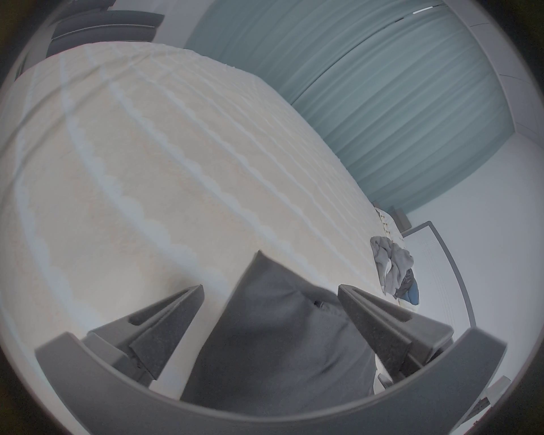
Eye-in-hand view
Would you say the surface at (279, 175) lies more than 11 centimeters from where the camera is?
Yes
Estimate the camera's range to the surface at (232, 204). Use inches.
6 inches
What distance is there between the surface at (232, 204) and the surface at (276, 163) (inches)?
6 inches
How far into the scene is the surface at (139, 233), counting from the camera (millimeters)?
84 millimeters
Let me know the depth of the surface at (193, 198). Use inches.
5 inches
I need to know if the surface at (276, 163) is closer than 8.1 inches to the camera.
No
